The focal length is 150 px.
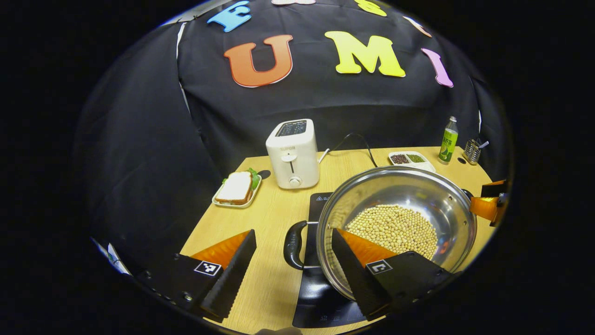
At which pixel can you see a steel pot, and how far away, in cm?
(409,195), 21.1 cm

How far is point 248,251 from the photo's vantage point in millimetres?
114

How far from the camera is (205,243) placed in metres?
0.26

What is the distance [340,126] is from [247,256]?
1.919 ft

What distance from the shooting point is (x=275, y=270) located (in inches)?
8.26

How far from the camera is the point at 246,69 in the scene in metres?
0.44

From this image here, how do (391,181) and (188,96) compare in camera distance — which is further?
(188,96)

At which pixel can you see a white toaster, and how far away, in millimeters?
[293, 153], 337 millimeters

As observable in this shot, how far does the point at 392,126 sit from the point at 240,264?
2.328 ft

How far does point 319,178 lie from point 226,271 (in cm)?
38.8

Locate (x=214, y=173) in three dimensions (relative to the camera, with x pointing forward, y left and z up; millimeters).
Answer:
(678, 410, -20)

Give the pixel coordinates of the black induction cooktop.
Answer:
(320, 298)

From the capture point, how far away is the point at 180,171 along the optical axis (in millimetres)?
505

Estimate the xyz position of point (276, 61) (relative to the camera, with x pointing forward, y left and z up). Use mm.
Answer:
(425, 75, 476)

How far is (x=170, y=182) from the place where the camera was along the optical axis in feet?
1.51

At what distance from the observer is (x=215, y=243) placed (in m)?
0.27

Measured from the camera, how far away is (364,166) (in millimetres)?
448

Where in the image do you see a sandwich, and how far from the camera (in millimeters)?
(237,188), 376 millimeters

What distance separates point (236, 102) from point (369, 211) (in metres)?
0.62

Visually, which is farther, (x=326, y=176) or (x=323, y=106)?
(x=323, y=106)
